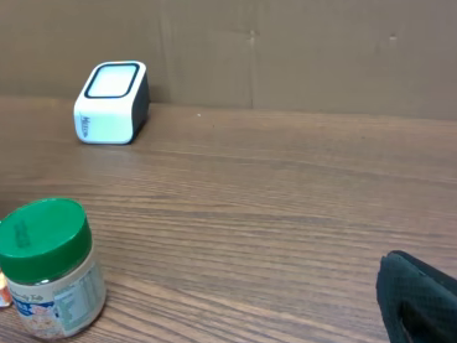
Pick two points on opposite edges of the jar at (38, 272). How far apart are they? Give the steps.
Physical size ≈ 5.8 cm
Edges: (7, 282), (94, 256)
Size in pixels = sqrt((94 - 7)^2 + (282 - 256)^2) = 91 px
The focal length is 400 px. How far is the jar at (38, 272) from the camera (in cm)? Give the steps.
Depth = focal length * physical size / size in pixels = 400 * 5.8 / 91 = 25.5 cm
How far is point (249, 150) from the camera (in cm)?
52.6
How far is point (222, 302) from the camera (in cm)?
31.1
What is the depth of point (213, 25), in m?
0.621
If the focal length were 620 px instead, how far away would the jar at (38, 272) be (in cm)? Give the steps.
Depth = focal length * physical size / size in pixels = 620 * 5.8 / 91 = 39.5 cm
